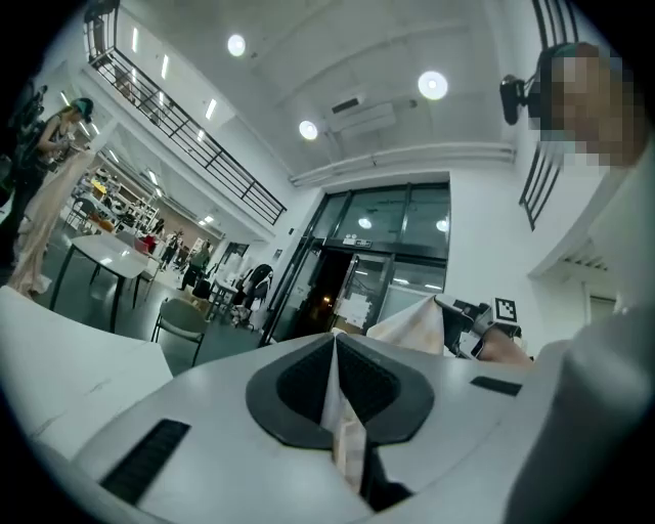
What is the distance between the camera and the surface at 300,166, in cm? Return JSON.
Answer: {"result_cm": 486.8}
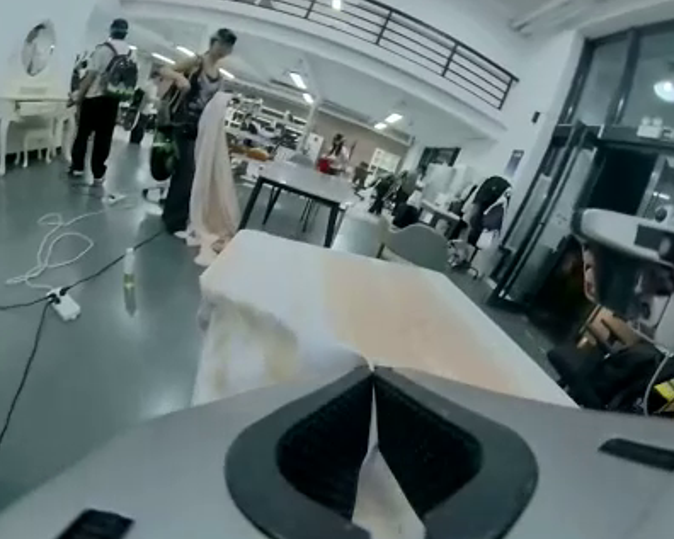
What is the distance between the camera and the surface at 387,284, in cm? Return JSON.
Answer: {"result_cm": 68.1}
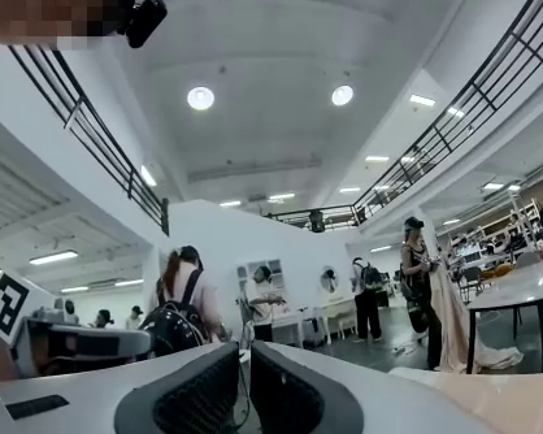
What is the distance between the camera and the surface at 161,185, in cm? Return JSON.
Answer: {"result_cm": 600.8}
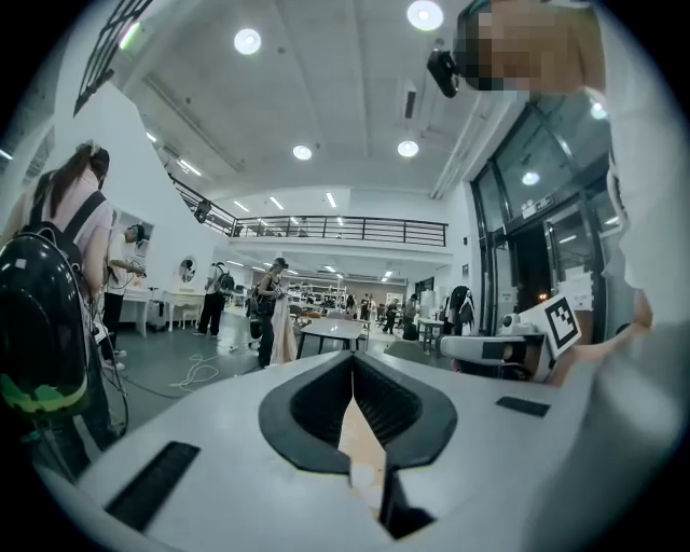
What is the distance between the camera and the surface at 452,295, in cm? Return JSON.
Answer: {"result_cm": 329.8}
